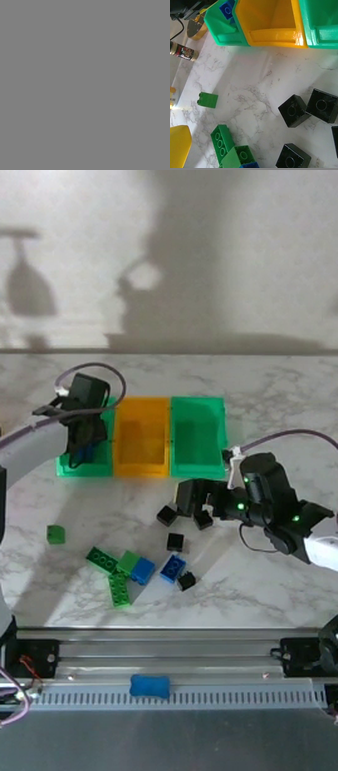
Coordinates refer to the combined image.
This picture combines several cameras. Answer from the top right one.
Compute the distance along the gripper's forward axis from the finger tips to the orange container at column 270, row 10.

Approximately 258 mm.

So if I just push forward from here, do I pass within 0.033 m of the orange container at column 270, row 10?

no

